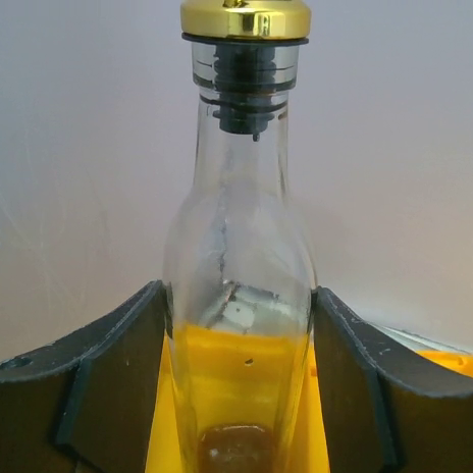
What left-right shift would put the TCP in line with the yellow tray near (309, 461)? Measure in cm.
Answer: 3.2 cm right
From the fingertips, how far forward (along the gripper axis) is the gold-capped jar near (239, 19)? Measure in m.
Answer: 0.027 m
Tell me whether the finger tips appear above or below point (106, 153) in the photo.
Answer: below
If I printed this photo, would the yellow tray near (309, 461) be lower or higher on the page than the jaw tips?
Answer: lower
